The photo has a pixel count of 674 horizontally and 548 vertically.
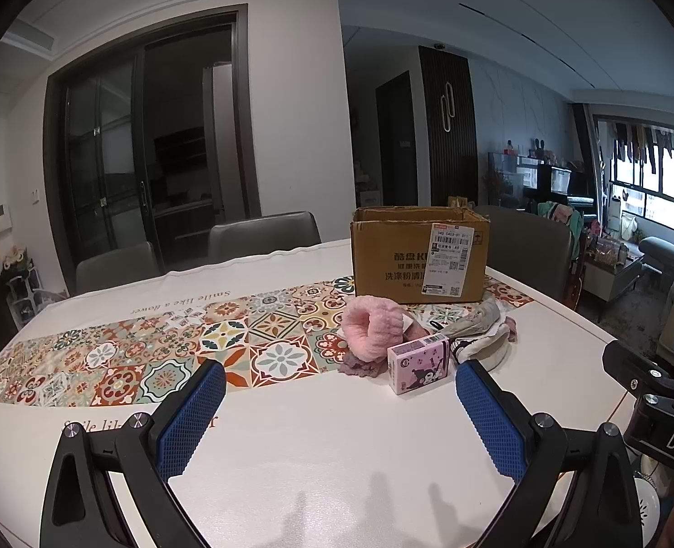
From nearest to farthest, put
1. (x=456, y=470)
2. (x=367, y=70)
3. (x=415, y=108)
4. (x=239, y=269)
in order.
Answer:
(x=456, y=470) → (x=239, y=269) → (x=415, y=108) → (x=367, y=70)

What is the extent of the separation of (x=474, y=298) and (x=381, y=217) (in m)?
0.25

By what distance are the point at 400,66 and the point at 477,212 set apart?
2835 mm

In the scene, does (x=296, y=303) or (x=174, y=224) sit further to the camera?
(x=174, y=224)

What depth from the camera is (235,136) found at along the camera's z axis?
4.790 ft

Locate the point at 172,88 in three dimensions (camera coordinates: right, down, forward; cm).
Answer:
(-167.3, -190.5, 200.7)

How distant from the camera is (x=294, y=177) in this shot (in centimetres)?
156.4

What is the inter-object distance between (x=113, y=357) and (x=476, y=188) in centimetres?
332.1

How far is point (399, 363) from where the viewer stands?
27.7 cm

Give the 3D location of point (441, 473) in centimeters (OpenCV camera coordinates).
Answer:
(9.3, 17.8, 19.0)

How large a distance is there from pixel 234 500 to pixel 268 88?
5.750ft

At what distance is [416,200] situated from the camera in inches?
119.47

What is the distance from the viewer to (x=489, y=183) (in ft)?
8.90

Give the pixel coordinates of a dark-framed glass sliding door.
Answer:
(140, 155)

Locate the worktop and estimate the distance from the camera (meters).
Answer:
(299, 451), 0.232 meters

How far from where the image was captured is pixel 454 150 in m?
2.57

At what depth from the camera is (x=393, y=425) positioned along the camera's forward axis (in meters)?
0.25

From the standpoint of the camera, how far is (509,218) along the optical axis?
2.094 ft

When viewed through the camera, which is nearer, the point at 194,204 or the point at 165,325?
the point at 165,325
